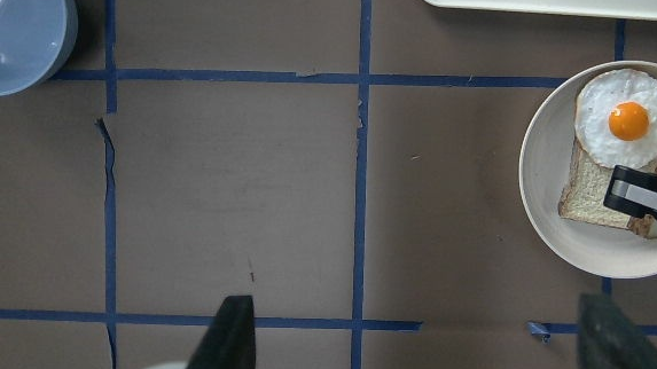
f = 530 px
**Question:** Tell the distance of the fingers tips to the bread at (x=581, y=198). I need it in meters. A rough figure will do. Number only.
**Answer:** 0.38

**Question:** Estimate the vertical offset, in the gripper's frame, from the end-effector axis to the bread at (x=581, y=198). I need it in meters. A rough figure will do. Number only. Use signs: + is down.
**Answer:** 0.05

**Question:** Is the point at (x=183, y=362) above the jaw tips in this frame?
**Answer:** no

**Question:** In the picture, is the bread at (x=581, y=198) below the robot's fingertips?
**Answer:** no

